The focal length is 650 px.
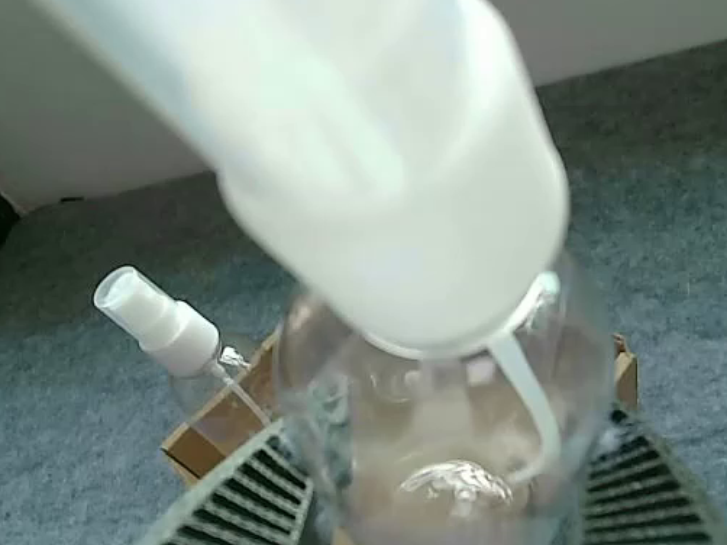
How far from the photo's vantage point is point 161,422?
0.386 meters

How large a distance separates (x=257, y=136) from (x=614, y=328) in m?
0.281

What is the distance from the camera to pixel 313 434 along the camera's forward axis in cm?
10.1

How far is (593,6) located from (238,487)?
412mm

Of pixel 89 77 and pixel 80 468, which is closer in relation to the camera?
pixel 80 468

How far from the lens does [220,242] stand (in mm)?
484

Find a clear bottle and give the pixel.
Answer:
(429,383)

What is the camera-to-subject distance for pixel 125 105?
0.524 metres

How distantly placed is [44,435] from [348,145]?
0.421m

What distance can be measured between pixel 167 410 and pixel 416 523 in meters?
0.322

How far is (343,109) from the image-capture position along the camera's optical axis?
0.061 m

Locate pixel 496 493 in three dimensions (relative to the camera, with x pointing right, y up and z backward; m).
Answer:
(0.019, -0.032, -0.093)

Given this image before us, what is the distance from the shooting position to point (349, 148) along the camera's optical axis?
2.49 inches

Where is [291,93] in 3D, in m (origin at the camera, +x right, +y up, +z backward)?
(-0.006, 0.016, -0.060)

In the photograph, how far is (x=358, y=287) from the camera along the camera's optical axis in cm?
7.5

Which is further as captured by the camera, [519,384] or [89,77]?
[89,77]

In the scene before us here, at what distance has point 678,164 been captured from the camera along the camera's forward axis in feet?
1.189

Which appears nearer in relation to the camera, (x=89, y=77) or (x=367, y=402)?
(x=367, y=402)
